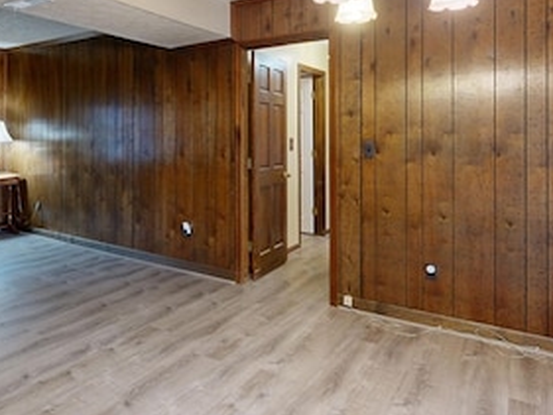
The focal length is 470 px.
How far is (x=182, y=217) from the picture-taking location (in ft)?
15.2

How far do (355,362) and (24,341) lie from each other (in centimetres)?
205

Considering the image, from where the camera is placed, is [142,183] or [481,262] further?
[142,183]

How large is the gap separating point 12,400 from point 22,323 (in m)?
1.01

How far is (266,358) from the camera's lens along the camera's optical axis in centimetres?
292

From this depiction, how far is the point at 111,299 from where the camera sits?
3686 millimetres

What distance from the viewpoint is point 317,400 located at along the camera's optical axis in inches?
99.4

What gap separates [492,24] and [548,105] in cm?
59

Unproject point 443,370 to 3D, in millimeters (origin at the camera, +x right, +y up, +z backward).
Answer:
(877, -897, -2964)

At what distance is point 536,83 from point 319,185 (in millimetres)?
3764

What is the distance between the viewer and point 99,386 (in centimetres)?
240

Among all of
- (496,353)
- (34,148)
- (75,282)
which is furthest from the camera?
(34,148)

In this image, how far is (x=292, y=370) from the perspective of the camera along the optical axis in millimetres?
2800

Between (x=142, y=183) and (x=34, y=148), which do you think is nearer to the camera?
(x=142, y=183)

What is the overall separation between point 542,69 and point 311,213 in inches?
151

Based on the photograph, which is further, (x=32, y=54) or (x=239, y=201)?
(x=32, y=54)

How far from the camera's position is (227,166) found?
14.1 ft

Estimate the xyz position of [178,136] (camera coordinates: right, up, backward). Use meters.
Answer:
(-1.01, 0.71, -4.54)

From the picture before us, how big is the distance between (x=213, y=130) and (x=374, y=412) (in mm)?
2724

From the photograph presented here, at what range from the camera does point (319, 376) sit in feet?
9.08

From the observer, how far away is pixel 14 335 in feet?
9.48

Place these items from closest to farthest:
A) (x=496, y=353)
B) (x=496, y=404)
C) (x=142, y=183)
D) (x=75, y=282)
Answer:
(x=496, y=404)
(x=496, y=353)
(x=75, y=282)
(x=142, y=183)

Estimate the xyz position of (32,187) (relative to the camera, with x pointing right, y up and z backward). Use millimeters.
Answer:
(-3327, 260, -5823)
